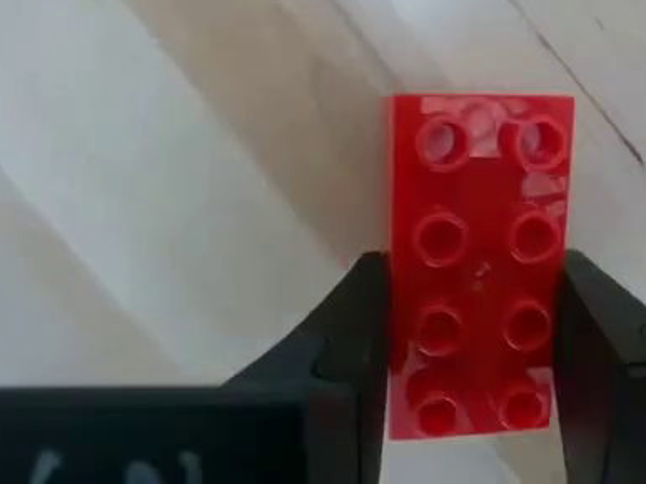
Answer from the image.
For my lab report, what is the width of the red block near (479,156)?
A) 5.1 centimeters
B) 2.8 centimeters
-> B) 2.8 centimeters
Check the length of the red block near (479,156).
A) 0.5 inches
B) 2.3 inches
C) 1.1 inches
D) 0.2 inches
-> B) 2.3 inches
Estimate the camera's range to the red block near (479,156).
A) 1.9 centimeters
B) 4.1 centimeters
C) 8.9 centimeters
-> C) 8.9 centimeters
